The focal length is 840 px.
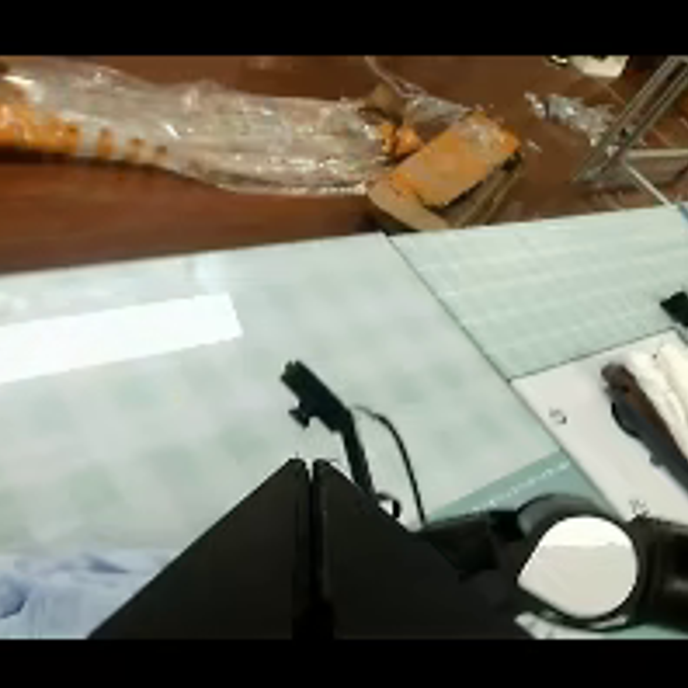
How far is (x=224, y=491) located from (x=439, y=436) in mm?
287

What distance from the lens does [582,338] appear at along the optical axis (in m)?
1.237

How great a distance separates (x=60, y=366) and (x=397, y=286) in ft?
1.582

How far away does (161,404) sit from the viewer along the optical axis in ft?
2.458

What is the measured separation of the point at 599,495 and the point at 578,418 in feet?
0.402

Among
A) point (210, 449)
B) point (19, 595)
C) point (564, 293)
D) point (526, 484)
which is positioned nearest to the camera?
point (19, 595)

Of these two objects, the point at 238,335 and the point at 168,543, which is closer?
the point at 168,543

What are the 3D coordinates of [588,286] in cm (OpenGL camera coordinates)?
(39.9, 9.3, -137.3)

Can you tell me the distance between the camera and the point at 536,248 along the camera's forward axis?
4.521 ft

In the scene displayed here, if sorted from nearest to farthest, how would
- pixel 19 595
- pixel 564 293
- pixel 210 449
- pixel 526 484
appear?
pixel 19 595 → pixel 210 449 → pixel 526 484 → pixel 564 293

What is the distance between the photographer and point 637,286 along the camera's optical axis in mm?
1467

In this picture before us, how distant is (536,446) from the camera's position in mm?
983

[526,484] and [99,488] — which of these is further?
[526,484]

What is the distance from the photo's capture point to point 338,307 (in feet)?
3.225

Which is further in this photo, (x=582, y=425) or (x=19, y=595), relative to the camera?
(x=582, y=425)

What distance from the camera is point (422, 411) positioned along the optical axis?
92.6cm

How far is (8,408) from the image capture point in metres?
0.669

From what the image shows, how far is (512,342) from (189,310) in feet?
1.571

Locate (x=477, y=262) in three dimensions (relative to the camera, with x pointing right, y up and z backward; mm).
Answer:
(197, 121, -1242)

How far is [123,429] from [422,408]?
1.158ft

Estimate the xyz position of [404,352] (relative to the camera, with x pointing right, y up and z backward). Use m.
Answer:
(0.071, -0.010, -0.984)

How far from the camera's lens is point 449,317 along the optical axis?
108.7cm

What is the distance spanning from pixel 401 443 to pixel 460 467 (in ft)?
0.235
